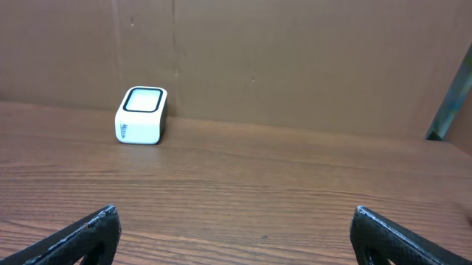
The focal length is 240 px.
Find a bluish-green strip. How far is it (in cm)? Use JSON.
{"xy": [450, 103], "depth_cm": 57.8}
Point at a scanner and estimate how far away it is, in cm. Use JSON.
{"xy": [141, 116], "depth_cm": 47.6}
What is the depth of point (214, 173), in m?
0.427
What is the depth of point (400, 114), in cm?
59.9
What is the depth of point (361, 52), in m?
0.543
